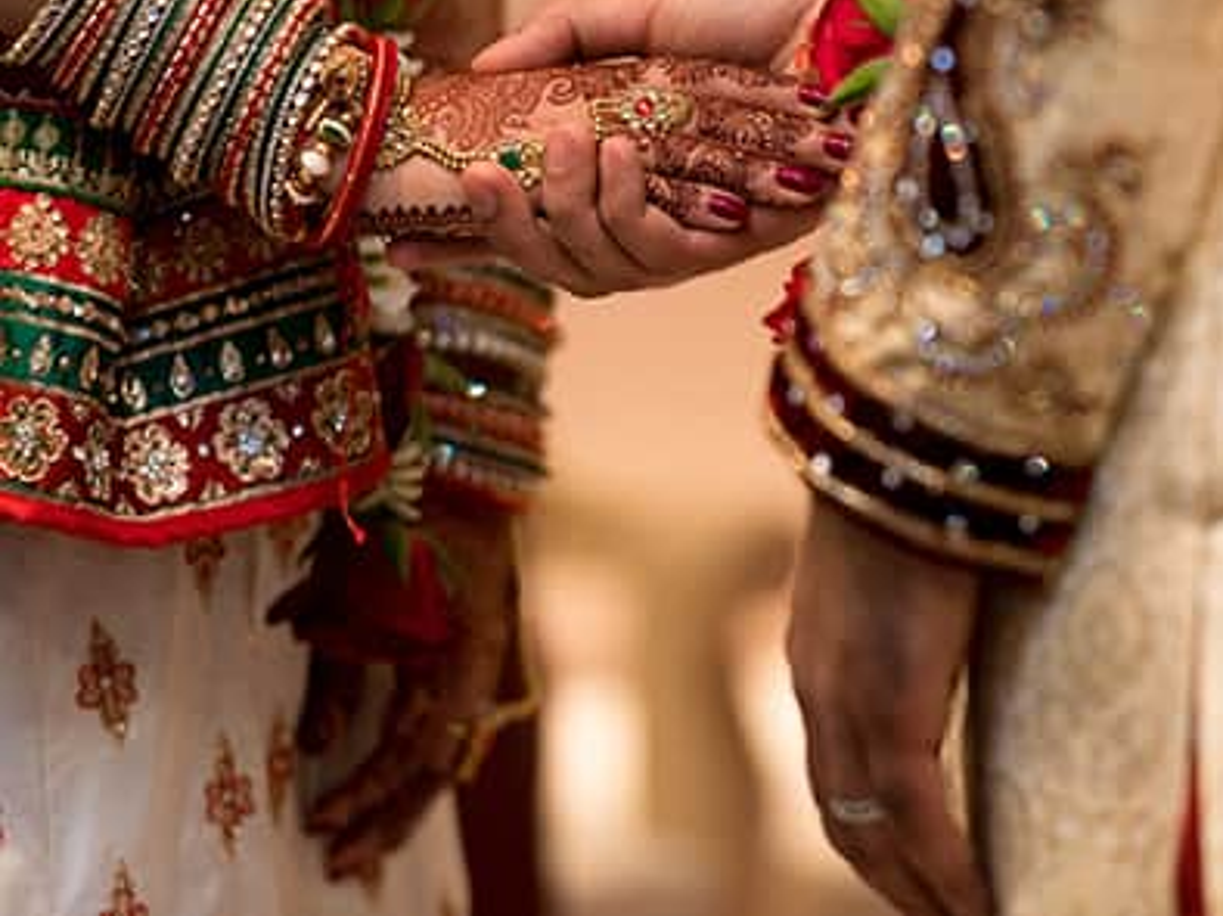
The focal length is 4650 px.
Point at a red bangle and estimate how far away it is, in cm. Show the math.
Position in the image: (364, 144)
Edges: (330, 243), (395, 45)
Span in pixels = √((395 − 330)² + (243 − 45)²) = 208 px
Physical span ≈ 7.0 cm
Distance = focal length × physical span ÷ span in pixels = 4650 × 7.0 ÷ 208 = 156.5 cm
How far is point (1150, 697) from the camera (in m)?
1.362
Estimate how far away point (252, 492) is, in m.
1.601
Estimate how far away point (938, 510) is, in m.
1.353
